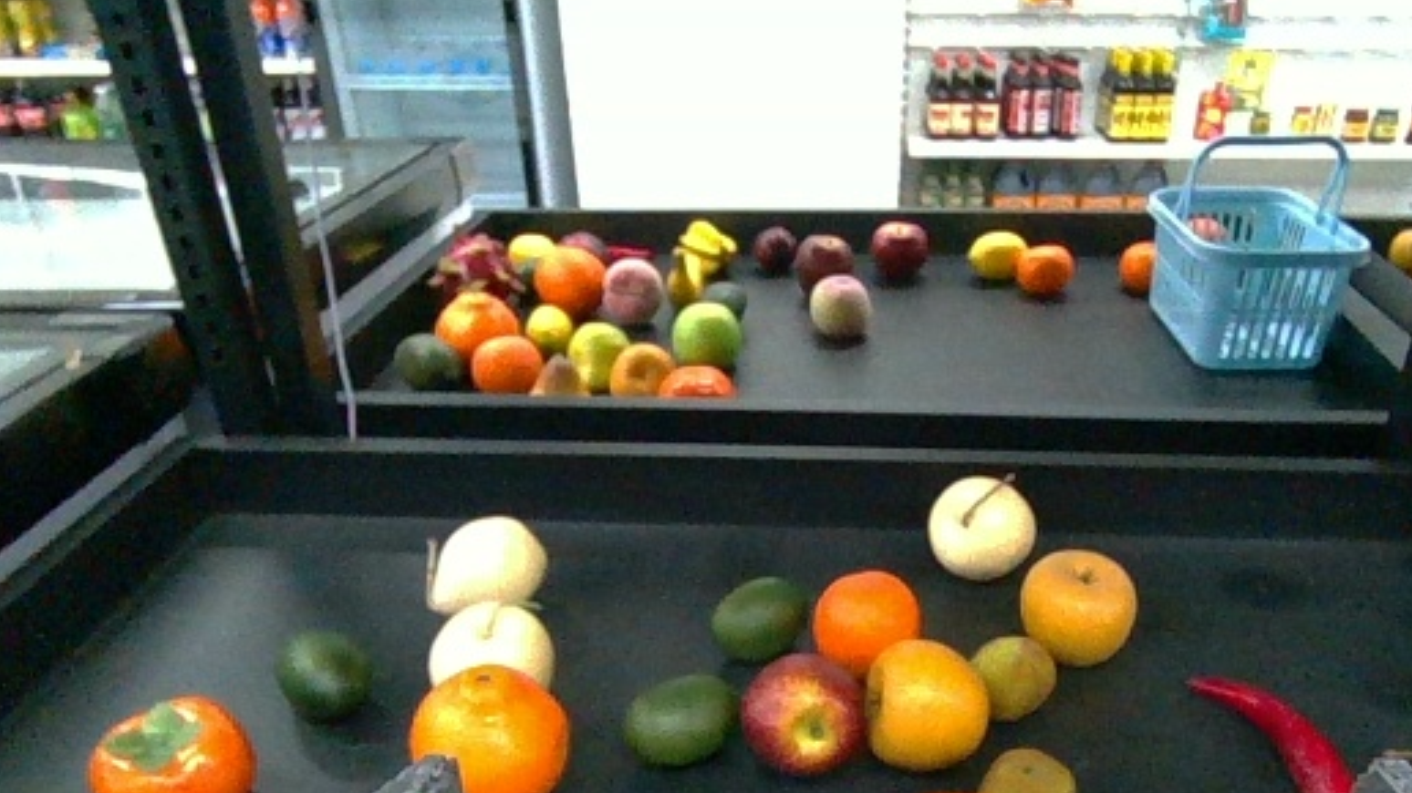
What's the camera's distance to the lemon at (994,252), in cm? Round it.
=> 158 centimeters
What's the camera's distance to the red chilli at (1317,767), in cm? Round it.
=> 68 centimeters
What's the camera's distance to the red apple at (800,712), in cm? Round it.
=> 68 centimeters
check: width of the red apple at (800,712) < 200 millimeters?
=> Yes
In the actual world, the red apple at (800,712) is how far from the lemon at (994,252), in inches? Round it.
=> 43 inches
